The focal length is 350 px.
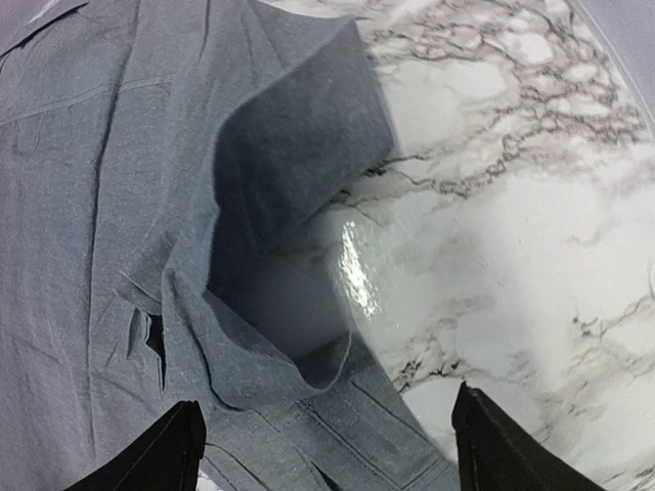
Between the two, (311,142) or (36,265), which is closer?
(311,142)

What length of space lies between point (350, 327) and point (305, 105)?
10.9 centimetres

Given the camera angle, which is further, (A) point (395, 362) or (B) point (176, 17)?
(B) point (176, 17)

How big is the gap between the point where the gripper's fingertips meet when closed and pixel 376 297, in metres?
0.078

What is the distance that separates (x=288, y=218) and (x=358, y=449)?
0.123 m

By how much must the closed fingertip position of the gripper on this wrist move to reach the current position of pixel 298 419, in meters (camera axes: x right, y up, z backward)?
(-0.012, -0.040, -0.073)

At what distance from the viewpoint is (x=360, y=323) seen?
0.535ft

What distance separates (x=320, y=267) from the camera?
0.170 metres

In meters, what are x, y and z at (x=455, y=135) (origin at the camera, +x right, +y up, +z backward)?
(0.067, 0.052, -0.158)

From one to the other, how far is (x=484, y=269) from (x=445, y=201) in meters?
0.037

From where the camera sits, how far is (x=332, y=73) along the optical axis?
0.552 feet

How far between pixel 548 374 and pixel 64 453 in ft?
1.160

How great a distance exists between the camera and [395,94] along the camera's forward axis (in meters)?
0.167

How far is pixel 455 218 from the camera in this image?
0.156 meters

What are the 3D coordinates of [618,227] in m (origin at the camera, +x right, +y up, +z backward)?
(0.152, 0.008, -0.134)

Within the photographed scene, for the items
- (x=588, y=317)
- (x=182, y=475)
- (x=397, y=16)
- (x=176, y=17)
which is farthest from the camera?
(x=176, y=17)

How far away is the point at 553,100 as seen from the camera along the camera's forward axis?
0.481ft

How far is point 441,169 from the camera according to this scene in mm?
159

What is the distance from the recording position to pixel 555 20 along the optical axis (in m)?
0.147

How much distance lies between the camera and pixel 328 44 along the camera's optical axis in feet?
0.576

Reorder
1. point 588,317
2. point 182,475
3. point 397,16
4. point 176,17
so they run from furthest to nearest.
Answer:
point 176,17
point 397,16
point 588,317
point 182,475

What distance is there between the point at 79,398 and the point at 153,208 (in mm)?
155

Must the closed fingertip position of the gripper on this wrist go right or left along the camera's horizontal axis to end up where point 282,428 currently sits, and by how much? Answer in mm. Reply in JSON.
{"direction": "left", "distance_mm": 20}

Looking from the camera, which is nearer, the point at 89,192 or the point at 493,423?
the point at 493,423

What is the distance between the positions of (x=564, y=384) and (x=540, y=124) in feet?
0.430

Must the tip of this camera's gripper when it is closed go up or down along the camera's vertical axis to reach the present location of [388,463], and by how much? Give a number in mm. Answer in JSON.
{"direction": "down", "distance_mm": 61}

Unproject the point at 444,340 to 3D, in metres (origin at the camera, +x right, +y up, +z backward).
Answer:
(0.059, -0.045, -0.153)
